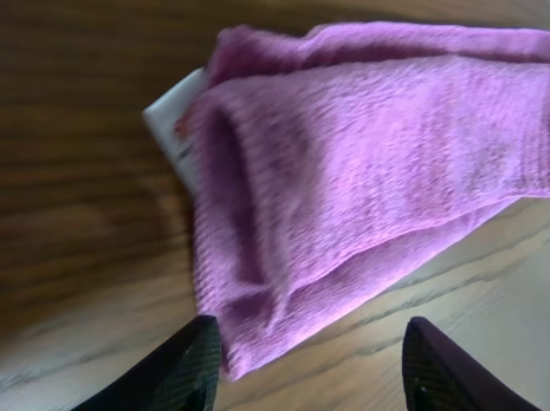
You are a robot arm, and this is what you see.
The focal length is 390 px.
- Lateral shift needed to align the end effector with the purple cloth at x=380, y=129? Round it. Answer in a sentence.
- Laterally, the purple cloth at x=380, y=129 lies away from the gripper tips by 3 centimetres right.
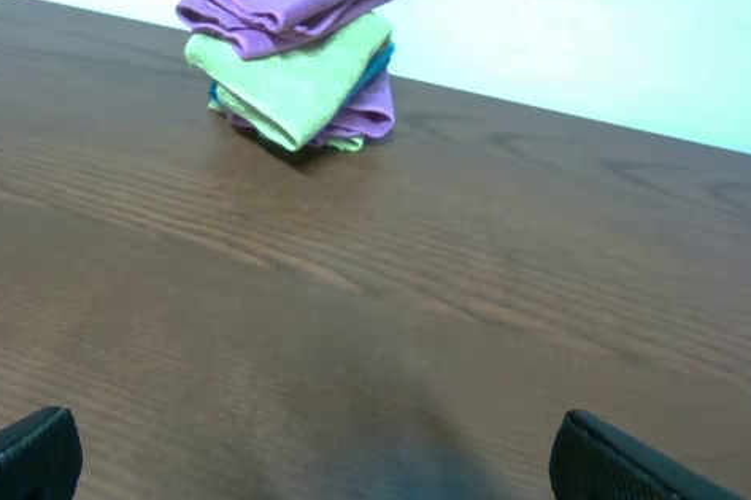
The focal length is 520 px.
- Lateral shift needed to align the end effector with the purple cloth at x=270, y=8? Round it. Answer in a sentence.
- Laterally, the purple cloth at x=270, y=8 lies away from the gripper tips by 3 centimetres left.
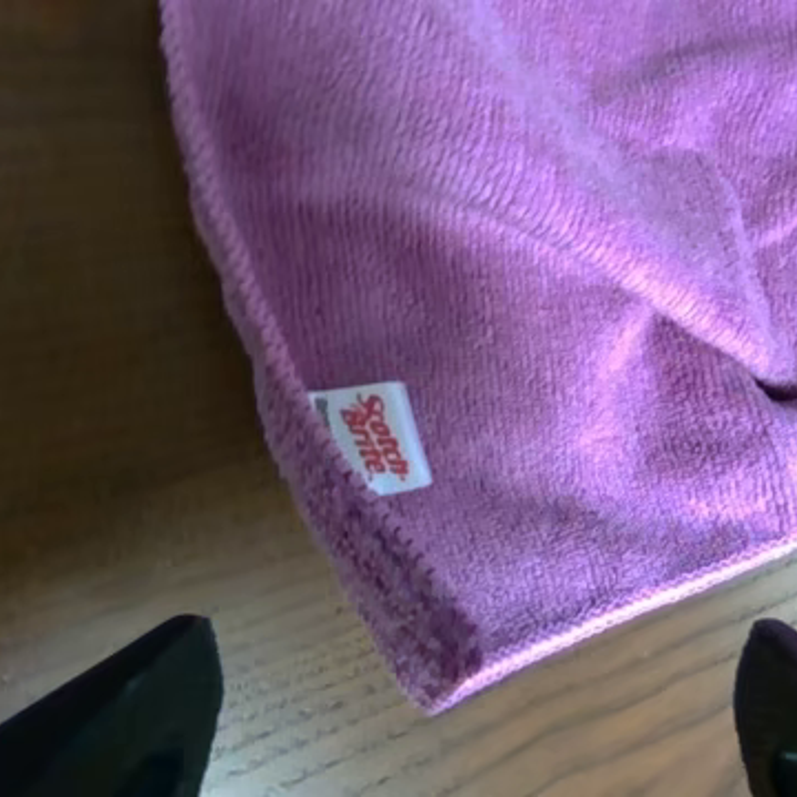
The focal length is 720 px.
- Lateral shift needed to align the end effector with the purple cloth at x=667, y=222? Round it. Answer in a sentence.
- Laterally, the purple cloth at x=667, y=222 lies away from the gripper tips by 4 centimetres right.
